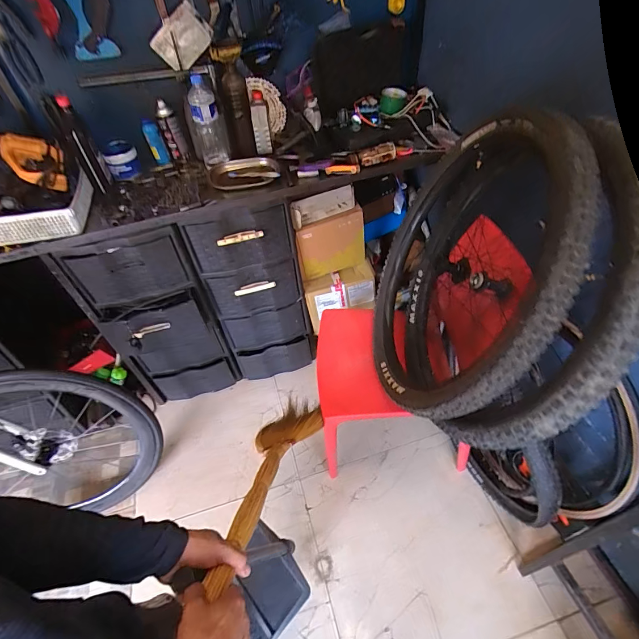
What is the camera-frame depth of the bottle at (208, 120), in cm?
110.7
